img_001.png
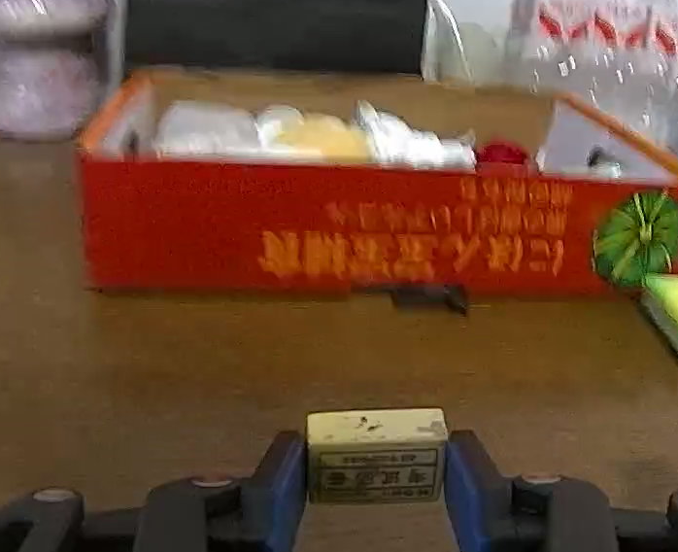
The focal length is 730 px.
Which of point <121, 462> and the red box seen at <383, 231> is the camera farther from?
red box seen at <383, 231>
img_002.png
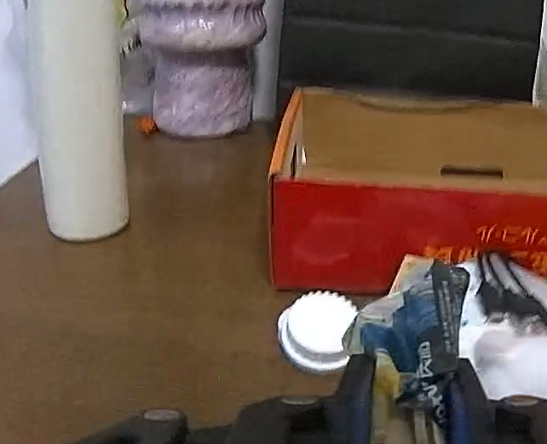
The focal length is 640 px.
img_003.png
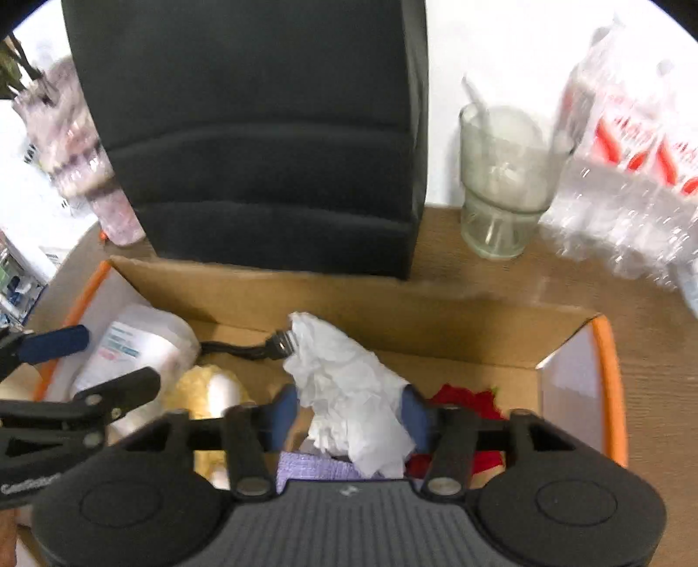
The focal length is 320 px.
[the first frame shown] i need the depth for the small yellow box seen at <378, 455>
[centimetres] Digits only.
13.7
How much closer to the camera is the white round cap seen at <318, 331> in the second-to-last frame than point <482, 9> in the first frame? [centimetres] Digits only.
37.0
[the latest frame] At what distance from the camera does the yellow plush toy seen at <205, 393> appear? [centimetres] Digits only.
14.9
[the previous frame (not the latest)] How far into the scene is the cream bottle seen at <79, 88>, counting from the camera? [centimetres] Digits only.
39.9
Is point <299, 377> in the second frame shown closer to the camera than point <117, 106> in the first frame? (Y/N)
Y
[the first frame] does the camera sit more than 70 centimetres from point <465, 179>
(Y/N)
N
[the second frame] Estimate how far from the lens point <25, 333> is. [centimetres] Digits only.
33.8
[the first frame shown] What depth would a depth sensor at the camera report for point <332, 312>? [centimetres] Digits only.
34.6
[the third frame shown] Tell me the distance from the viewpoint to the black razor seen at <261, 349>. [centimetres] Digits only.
20.7
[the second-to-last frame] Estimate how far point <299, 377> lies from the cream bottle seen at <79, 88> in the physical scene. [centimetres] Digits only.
23.3
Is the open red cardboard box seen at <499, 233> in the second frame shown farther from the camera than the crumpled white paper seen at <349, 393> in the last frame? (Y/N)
Y
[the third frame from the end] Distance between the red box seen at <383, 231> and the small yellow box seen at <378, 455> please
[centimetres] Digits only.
21.5
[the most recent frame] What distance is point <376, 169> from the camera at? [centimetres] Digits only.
15.3
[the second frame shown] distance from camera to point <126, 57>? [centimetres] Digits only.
69.8
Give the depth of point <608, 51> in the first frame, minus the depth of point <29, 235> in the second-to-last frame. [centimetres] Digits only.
19.8
